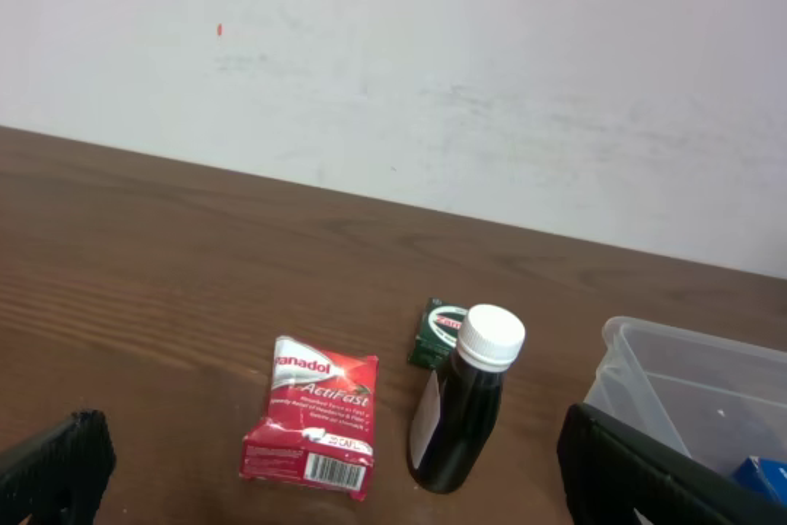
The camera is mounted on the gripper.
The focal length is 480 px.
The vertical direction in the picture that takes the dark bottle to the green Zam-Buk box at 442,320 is up.
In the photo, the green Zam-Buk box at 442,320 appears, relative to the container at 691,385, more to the left.
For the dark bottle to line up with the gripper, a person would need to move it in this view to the left.
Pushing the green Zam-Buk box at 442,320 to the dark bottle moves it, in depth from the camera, closer
